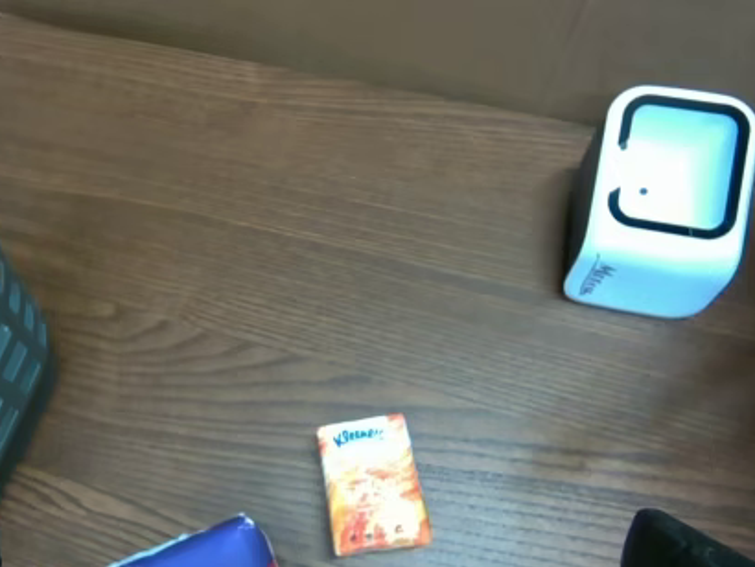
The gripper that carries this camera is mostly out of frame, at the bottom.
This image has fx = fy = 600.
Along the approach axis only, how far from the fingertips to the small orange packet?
0.204 m
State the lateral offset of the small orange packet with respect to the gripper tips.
right 0.040 m
